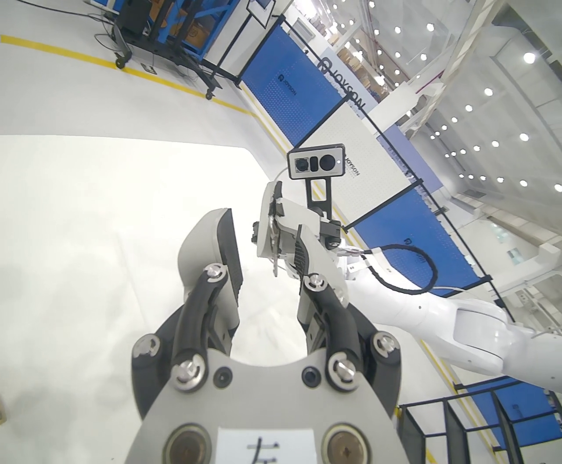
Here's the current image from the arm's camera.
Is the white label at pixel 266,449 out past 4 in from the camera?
Nope
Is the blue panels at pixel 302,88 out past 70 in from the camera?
Yep
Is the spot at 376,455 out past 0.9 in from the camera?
Yep
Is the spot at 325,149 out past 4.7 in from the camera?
Yep
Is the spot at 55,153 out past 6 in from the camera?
Yep
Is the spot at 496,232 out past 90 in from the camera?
Yep
